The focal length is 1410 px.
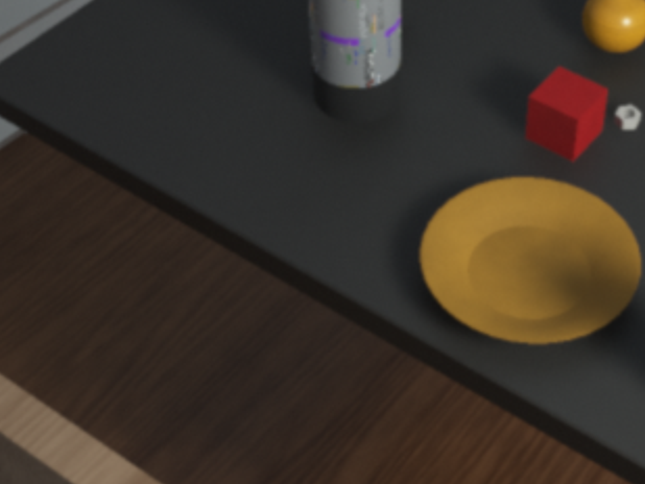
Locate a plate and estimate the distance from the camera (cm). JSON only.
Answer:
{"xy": [531, 259], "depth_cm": 109.8}

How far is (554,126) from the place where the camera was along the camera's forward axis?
1.163 meters

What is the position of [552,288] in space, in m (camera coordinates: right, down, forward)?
(0.176, 0.036, 1.078)

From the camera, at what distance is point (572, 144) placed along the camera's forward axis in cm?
116.3

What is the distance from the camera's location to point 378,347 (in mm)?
1817

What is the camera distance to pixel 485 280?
108.6 centimetres

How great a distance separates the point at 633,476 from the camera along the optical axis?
3.245ft

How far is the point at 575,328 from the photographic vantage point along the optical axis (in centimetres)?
103.4

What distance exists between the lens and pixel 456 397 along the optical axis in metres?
1.759

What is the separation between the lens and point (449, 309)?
1.045 m
